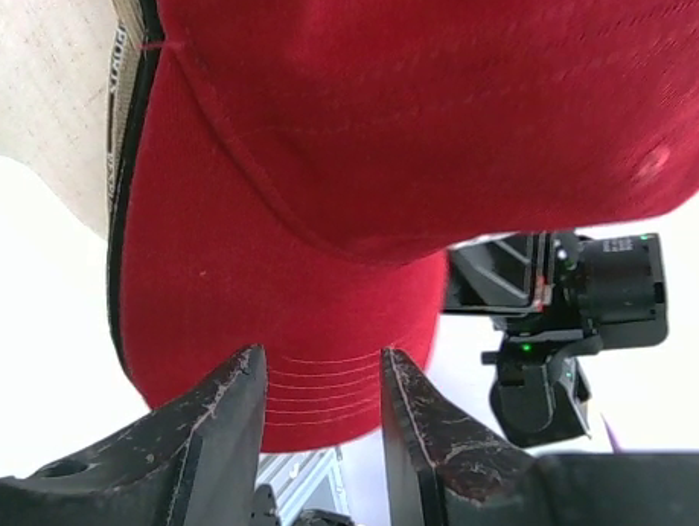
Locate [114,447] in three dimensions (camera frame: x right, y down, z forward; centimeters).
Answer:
(-3.3, 2.6, 8.2)

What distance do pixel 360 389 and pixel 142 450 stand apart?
143mm

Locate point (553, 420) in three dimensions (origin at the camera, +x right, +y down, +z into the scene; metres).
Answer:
(0.143, 0.110, 0.413)

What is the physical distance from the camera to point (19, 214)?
18.71 inches

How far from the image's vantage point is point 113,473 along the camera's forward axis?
70mm

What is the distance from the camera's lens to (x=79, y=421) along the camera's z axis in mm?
503

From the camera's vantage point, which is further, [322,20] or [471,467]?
[322,20]

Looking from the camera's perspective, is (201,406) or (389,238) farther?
(389,238)

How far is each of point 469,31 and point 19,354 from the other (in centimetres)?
46.3

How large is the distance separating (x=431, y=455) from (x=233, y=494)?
0.171 feet

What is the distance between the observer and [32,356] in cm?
47.1

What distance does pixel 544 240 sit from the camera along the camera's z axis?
0.342 meters

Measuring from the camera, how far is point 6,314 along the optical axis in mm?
455

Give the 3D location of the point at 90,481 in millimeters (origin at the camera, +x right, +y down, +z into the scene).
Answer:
(-29, 25, 66)

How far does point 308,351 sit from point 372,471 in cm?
76.9

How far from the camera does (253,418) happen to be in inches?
5.48

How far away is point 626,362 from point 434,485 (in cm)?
74.1

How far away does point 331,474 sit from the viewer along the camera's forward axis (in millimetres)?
906

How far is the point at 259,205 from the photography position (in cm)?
15.9

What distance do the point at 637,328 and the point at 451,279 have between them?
154 millimetres

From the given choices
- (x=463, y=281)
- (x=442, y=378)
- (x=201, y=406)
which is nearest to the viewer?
(x=201, y=406)

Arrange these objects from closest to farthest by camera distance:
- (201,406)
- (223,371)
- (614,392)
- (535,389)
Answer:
(201,406) → (223,371) → (535,389) → (614,392)
